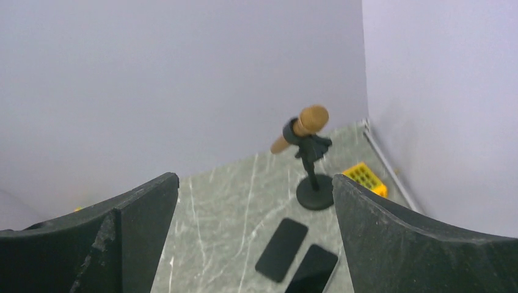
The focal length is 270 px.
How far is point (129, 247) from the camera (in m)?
0.097
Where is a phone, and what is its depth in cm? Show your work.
Position in the image: (283, 246)
Opposite edges: (267, 276), (296, 221)
Size in the image = sqrt((296 - 267)^2 + (276 - 221)^2) = 62 px
Physical size ≈ 14.2 cm
Depth = focal length * physical size / size in the image = 270 * 14.2 / 62 = 61.8 cm
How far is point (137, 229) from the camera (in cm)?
10.3
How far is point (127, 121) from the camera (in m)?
0.728
